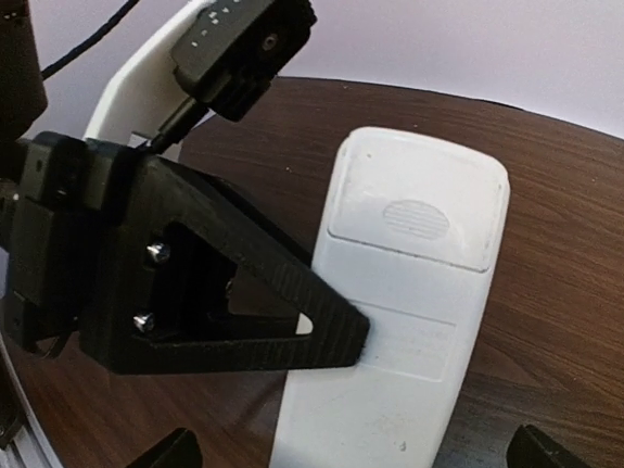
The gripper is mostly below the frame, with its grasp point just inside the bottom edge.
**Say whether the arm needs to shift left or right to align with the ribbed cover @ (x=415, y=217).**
The ribbed cover @ (x=415, y=217)? right.

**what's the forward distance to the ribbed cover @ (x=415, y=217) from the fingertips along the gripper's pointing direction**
Estimated 3.5 centimetres.

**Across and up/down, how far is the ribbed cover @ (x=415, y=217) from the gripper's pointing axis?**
Move the gripper 1.7 centimetres right and 5.7 centimetres up.

